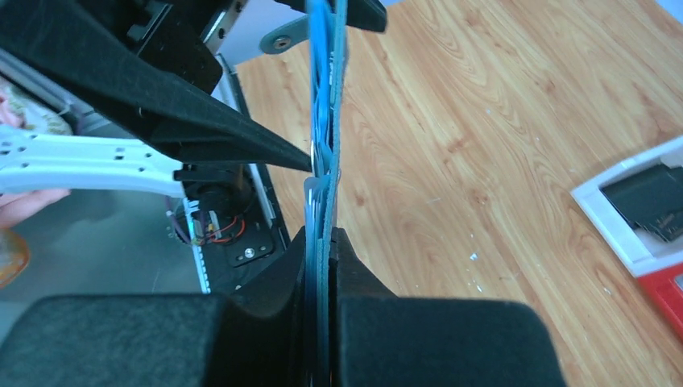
<question>distance from camera to point 503,45? Roughly is fine.</question>
<answer>58 cm</answer>
<question>So how far away from us is point 187,89 in this picture? Roughly is fine.</question>
<answer>14 cm</answer>
<question>whether point 75,162 is farther from the viewer than point 238,78</question>
<answer>no</answer>
<question>Find how much deeper point 243,262 is than point 31,23 in this image. Roughly is fine.</question>
<answer>39 cm</answer>
<question>what depth is point 106,193 at
Roughly is fine.</question>
<answer>57 cm</answer>
<question>How far is point 503,45 away from point 243,262? Roughly is fine.</question>
<answer>55 cm</answer>
<question>Could you work out the distance between point 31,23 and point 187,89? Roughly is fine.</question>
<answer>5 cm</answer>
